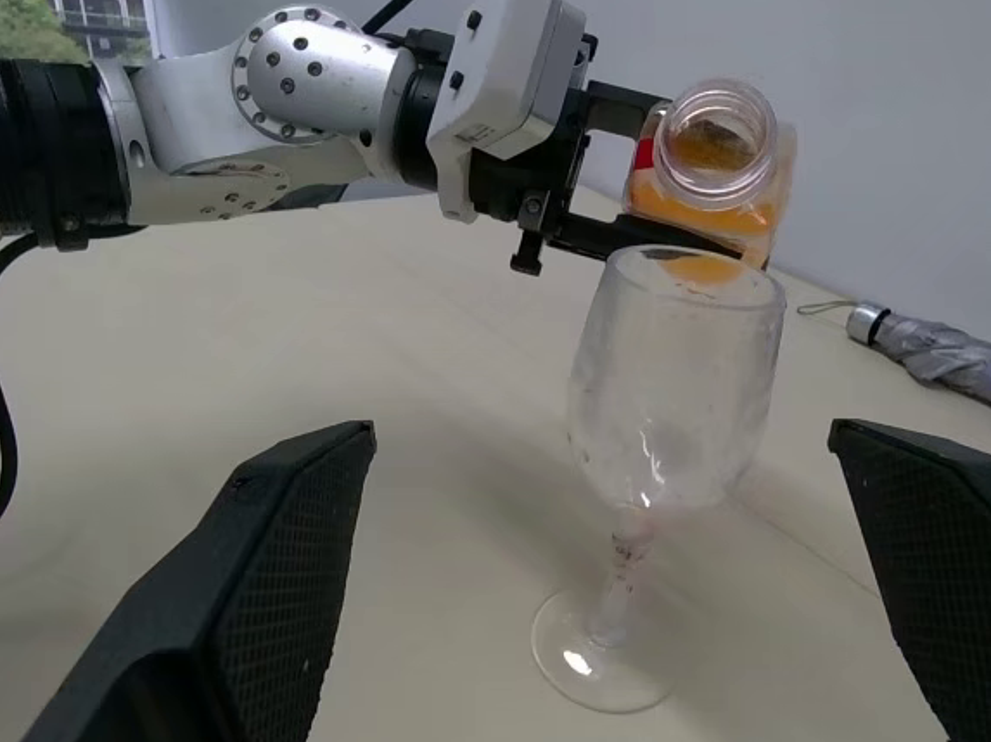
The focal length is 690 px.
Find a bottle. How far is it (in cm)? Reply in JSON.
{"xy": [713, 159], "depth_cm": 23.1}
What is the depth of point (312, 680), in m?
0.077
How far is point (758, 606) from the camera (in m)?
0.332
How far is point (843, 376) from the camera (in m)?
0.559
